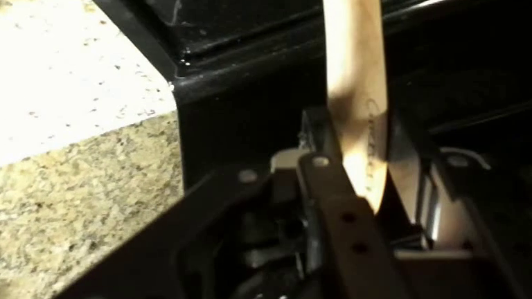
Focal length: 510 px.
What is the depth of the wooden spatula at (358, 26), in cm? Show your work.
Actual size ≈ 1.8 cm
Endpoints: (325, 29), (382, 24)
Size in pixels = √((382 − 325)² + (29 − 24)²) = 57 px
Depth = focal length × actual size ÷ size in pixels = 510 × 1.8 ÷ 57 = 16.1 cm
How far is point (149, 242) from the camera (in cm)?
9.7
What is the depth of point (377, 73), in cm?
16.2
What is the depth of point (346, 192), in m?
0.11
